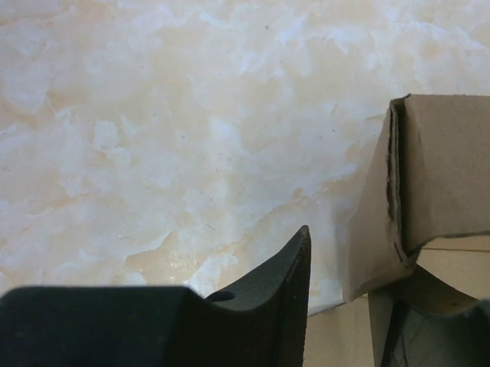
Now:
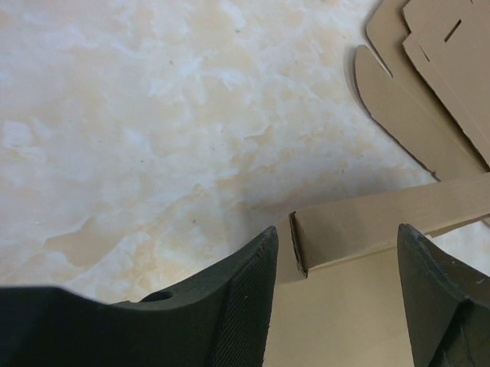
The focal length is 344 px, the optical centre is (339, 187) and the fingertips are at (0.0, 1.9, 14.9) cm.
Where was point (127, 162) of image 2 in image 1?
[213, 161]
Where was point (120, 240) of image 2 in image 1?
[202, 263]
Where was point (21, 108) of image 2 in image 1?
[111, 105]
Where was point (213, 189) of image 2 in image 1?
[320, 194]
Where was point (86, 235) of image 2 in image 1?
[165, 254]
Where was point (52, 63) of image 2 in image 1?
[140, 50]
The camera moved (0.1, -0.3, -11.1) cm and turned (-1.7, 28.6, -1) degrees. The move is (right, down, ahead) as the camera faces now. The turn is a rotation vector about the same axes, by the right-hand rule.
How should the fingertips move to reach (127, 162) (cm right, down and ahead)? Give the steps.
Match in image 1: (213, 161)
Lens distortion: small
Corrected for the turn = (213, 161) rotated by (1.7, -28.6, 1) degrees = (-53, 132)
Disparity in x = -53 - 127 = -180 px
Pixels from centre = -53 - 339 = -392 px
Depth = (focal length · move right - pixels from centre · move ahead) / disparity = (344 · 0.1 - (-392) · (-11.1)) / (-180) = (34.4 - 4351.2) / (-180) = -4316.8 / (-180) = 24.0 cm
Right of the camera ≈ -15.0 cm
Down from the camera ≈ -1.8 cm
Offset = (right, down, depth) - fingertips = (-15.0, -1.8, 24.0) - (0.0, 1.9, 14.9) = (-15.0, -3.7, 9.1) cm
Between the fingers? no
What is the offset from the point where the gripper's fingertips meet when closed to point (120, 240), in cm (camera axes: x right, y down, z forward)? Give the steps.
Match in image 1: (202, 263)
Lens distortion: small
Corrected for the turn = (202, 263) rotated by (1.7, -28.6, 1) degrees = (-75, 279)
Disparity in x = -75 - 120 = -195 px
Pixels from centre = -75 - 339 = -414 px
Depth = (focal length · move right - pixels from centre · move ahead) / disparity = (344 · 0.1 - (-414) · (-11.1)) / (-195) = (34.4 - 4595.4) / (-195) = -4561 / (-195) = 23.4 cm
Right of the camera ≈ -15.1 cm
Down from the camera ≈ 3.6 cm
Offset = (right, down, depth) - fingertips = (-15.1, 3.6, 23.4) - (0.0, 1.9, 14.9) = (-15.1, 1.7, 8.5) cm
Between the fingers? no
